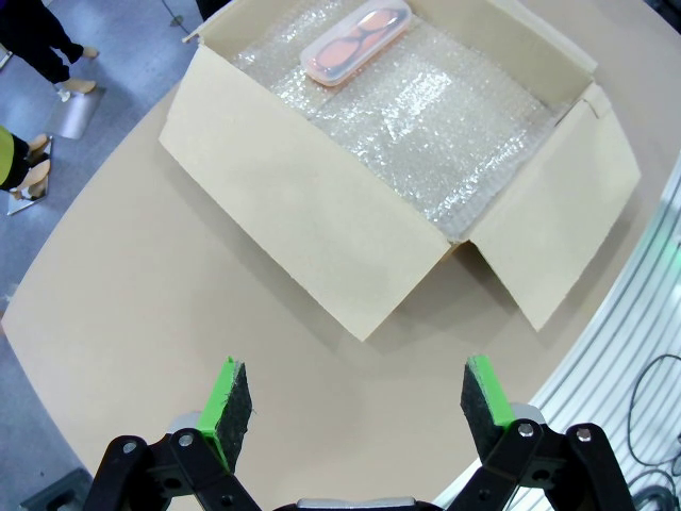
pixel (x=529, y=276)/pixel (x=25, y=330) closer to camera: pixel (x=529, y=276)
nearer item, pixel (x=77, y=280) vs pixel (x=601, y=328): pixel (x=77, y=280)
pixel (x=301, y=360) z-depth (millimetres): 397
depth of pixel (x=318, y=26) (millimetres): 444
Euclidean distance pixel (x=529, y=276) to pixel (x=301, y=360) (millimetres): 241
